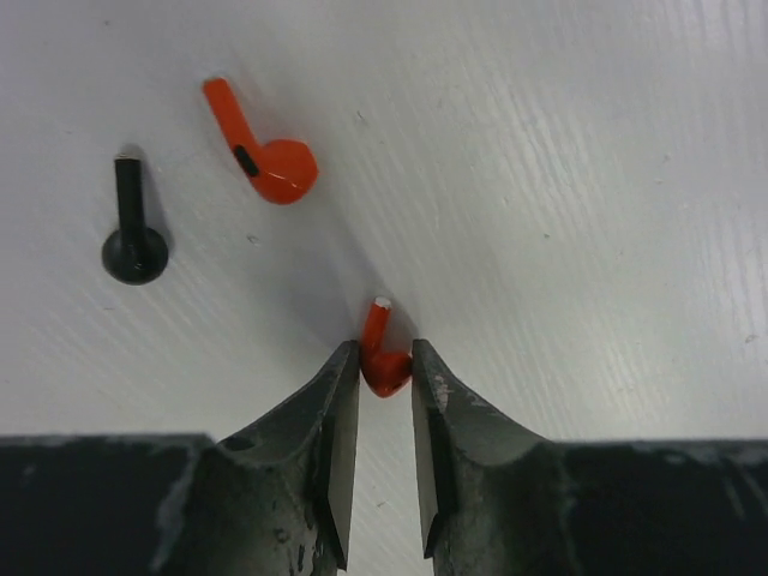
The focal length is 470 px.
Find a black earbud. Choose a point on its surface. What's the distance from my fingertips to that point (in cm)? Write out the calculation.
Where the fingertips would meet: pixel (383, 347), depth ≈ 14.9 cm
Black earbud: pixel (135, 252), depth ≈ 11.6 cm
Ahead = object depth − fingertip depth = 11.6 − 14.9 = -3.3 cm
Right of the fingertips ≈ -6.2 cm
Down from the fingertips ≈ -2.8 cm
Straight-line distance = √(ahead² + right² + down²) = √((-3.3)² + (-6.2)² + (-2.8)²) = 7.6 cm
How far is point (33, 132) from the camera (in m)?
0.110
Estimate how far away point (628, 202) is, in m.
0.133
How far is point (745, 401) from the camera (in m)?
0.180
